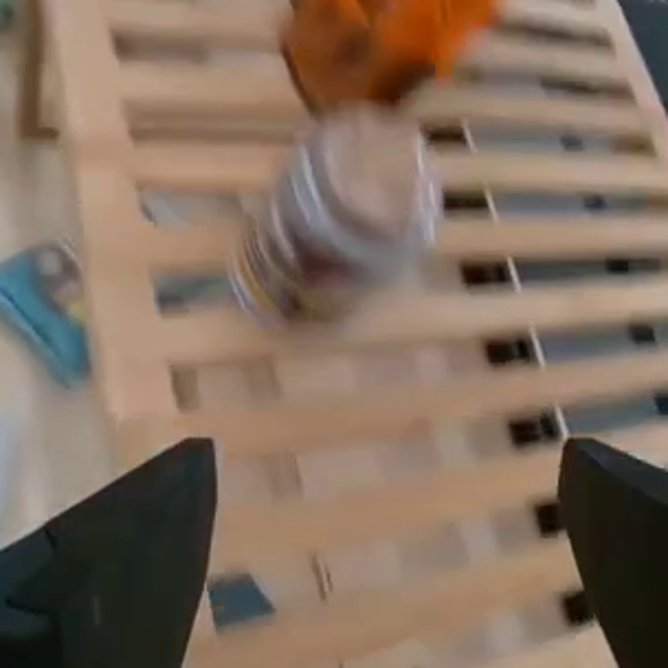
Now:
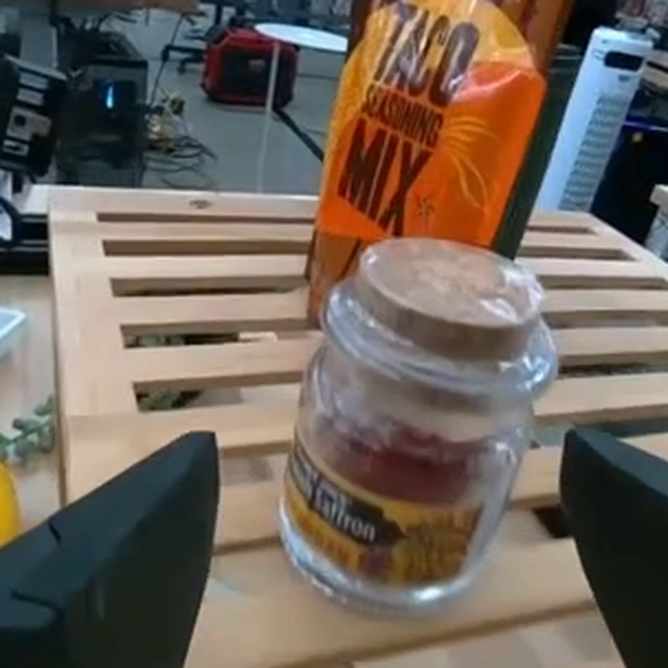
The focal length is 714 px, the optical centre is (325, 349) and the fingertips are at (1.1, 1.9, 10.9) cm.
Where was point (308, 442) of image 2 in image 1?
[262, 231]
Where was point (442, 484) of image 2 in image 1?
[348, 283]
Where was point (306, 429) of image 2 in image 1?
[262, 228]
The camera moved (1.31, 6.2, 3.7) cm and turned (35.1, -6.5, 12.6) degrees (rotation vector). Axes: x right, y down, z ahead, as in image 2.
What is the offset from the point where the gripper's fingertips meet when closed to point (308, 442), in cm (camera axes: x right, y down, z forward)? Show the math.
Same point in image 1: (262, 231)
Lens distortion: small
With the camera's turn undone = (262, 231) rotated by (-35.1, 6.5, -12.6) degrees = (369, 698)
Disparity in y = 698 - 442 = 256 px
Pixels from centre = 698 - 349 = 349 px
Depth = (focal length × move down - pixels from centre × move ahead) / disparity = (714 × 6.2 - 349 × 3.7) / 256 = (4426.8 - 1291.3) / 256 = 3135.5 / 256 = 12.2 cm
Right of the camera = (x - centre x) × depth / focal length = (308 - 325) × 12.2 / 714 = -0.3 cm
Down from the camera = (y - centre y) × depth / focal length = (442 - 349) × 12.2 / 714 = 1.6 cm
Offset = (right, down, depth) - fingertips = (-0.3, 1.6, 12.2) - (1.1, 1.9, 10.9) = (-1.4, -0.3, 1.3) cm
Between the fingers? maybe
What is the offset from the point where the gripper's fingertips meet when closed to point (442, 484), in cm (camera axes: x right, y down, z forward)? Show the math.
Same point in image 1: (348, 283)
Lens distortion: small
With the camera's turn undone = (348, 283) rotated by (-35.1, 6.5, -12.6) degrees = (478, 742)
Disparity in y = 742 - 484 = 258 px
Pixels from centre = 742 - 349 = 393 px
Depth = (focal length × move down - pixels from centre × move ahead) / disparity = (714 × 6.2 - 393 × 3.7) / 258 = (4426.8 - 1454.1) / 258 = 2972.7 / 258 = 11.5 cm
Right of the camera = (x - centre x) × depth / focal length = (442 - 325) × 11.5 / 714 = 1.9 cm
Down from the camera = (y - centre y) × depth / focal length = (484 - 349) × 11.5 / 714 = 2.2 cm
Offset = (right, down, depth) - fingertips = (1.9, 2.2, 11.5) - (1.1, 1.9, 10.9) = (0.8, 0.3, 0.6) cm
Between the fingers? maybe
